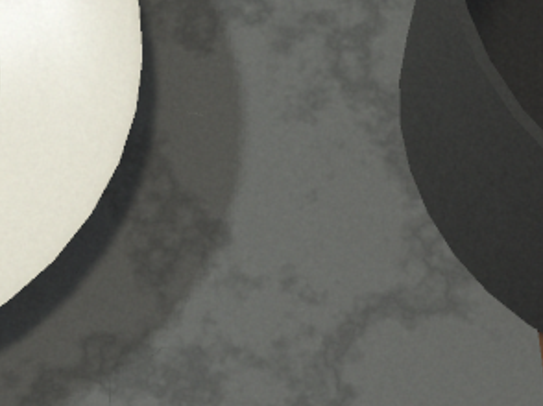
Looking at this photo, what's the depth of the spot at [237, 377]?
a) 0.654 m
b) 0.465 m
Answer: b
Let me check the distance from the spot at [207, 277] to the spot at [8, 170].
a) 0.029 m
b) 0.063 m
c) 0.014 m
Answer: b
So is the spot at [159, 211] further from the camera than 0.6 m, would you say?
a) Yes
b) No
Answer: b
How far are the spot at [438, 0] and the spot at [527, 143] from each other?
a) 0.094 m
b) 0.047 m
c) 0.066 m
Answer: b
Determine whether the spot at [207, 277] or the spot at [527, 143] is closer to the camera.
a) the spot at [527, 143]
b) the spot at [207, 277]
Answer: a
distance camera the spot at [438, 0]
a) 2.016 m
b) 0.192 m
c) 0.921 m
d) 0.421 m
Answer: d
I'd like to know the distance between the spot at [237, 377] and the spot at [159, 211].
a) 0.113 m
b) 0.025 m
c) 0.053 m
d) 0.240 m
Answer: c
